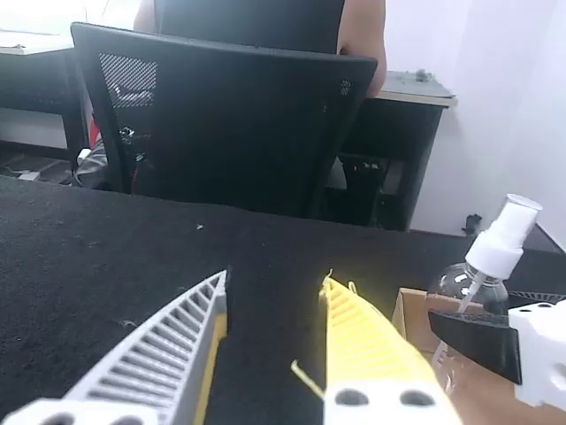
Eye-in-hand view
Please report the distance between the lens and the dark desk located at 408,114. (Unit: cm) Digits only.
148.4
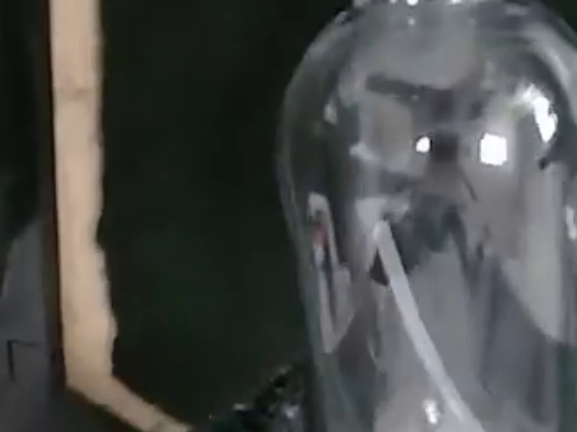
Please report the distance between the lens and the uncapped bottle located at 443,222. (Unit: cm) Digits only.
9.2
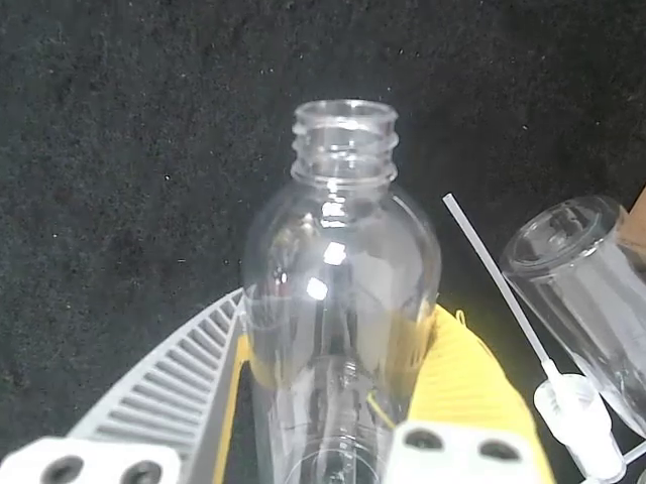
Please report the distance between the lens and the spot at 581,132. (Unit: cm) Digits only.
16.5
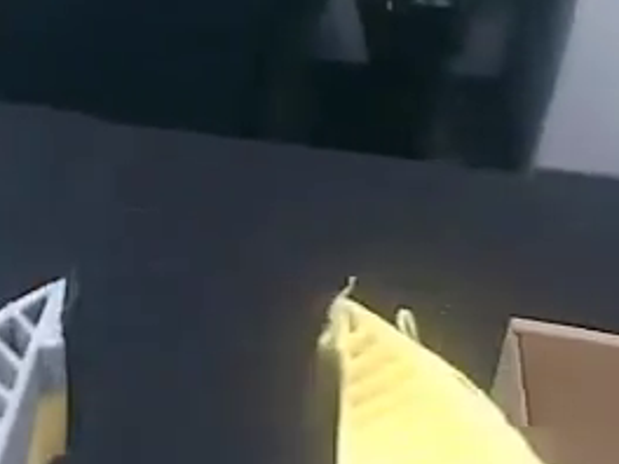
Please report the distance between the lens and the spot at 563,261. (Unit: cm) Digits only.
42.6
